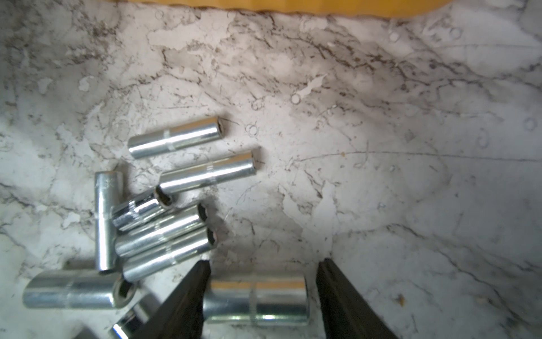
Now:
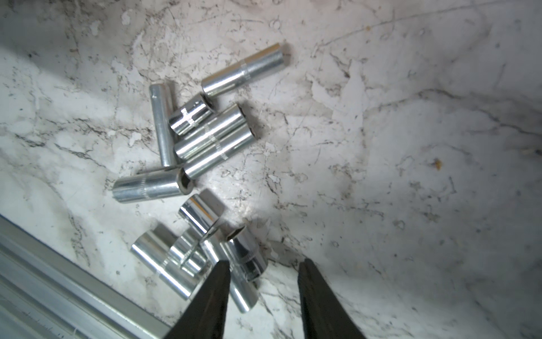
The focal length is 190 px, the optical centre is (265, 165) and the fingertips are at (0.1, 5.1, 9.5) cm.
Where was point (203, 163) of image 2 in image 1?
[147, 265]
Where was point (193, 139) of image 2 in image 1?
[139, 236]
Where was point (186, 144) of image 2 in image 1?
[130, 240]
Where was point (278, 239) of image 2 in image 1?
out of view
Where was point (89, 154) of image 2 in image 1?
[6, 229]
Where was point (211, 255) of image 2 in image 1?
out of view
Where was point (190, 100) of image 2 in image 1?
[145, 191]
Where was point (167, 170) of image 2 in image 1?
[103, 274]
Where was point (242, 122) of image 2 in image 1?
[199, 226]
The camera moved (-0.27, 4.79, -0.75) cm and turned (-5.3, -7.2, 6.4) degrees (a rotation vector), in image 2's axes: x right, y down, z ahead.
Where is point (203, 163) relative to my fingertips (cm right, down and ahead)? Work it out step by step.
Same point in image 1: (147, 265)
Lens distortion: small
Without the rotation = (147, 265) rotated by (5.3, 7.2, -6.4) degrees = (191, 248)
Shift in y = 248 − 163 = 85 px
Pixels from centre = 248 − 165 = 83 px
Depth = (focal length × move down − pixels from centre × move ahead) ÷ shift = (190 × 4.79 − 83 × (-0.75)) ÷ 85 = (910.1 − (-62.25)) ÷ 85 = 972.35 ÷ 85 = 11.4 cm
Right of the camera = (x − centre x) × depth ÷ focal length = (203 − 265) × 11.4 ÷ 190 = -3.7 cm
Down from the camera = (y − centre y) × depth ÷ focal length = (163 − 165) × 11.4 ÷ 190 = -0.1 cm
From the fingertips = (right, down, depth) − fingertips = (-3.7, -0.1, 11.4) − (0.1, 5.1, 9.5) = (-3.8, -5.2, 1.9) cm
Is that point where the fingertips would close? no
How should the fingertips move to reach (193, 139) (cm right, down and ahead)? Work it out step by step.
Same point in image 1: (139, 236)
Lens distortion: small
Without the rotation = (139, 236) rotated by (5.3, 7.2, -6.4) degrees = (181, 224)
Shift in y = 224 − 139 = 85 px
Pixels from centre = 224 − 165 = 59 px
Depth = (focal length × move down − pixels from centre × move ahead) ÷ shift = (190 × 4.79 − 59 × (-0.75)) ÷ 85 = (910.1 − (-44.25)) ÷ 85 = 954.35 ÷ 85 = 11.2 cm
Right of the camera = (x − centre x) × depth ÷ focal length = (193 − 265) × 11.2 ÷ 190 = -4.2 cm
Down from the camera = (y − centre y) × depth ÷ focal length = (139 − 165) × 11.2 ÷ 190 = -1.5 cm
From the fingertips = (right, down, depth) − fingertips = (-4.2, -1.5, 11.2) − (0.1, 5.1, 9.5) = (-4.3, -6.6, 1.7) cm
Is that point where the fingertips would close? no
